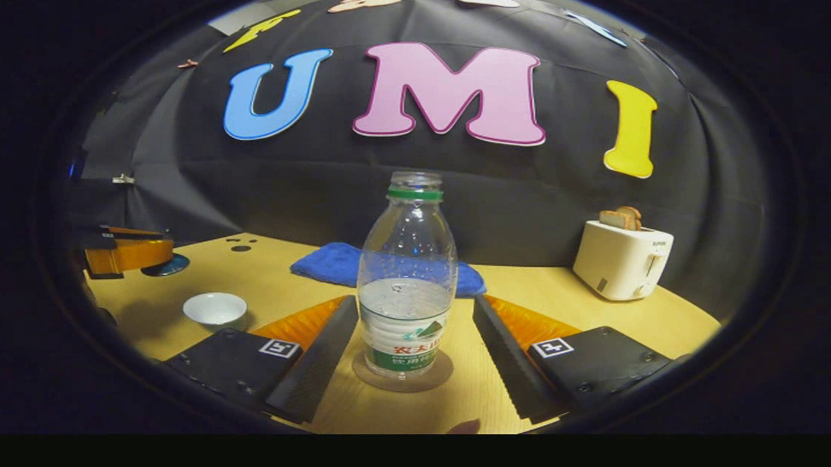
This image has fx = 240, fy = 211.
Q1. How far does the camera sit from the bottle seen at (406,288)? No need to be exact.
A1. Roughly 16 centimetres from the viewpoint.

Q2. How wide does the hand have to open to take the bottle seen at (406,288)? No need to be exact.
A2. Somewhere near 7 centimetres.

Q3. What's the z-distance of the matt coaster seen at (423,383) from the camera? No need to be exact.
A3. I'd say 19 centimetres.

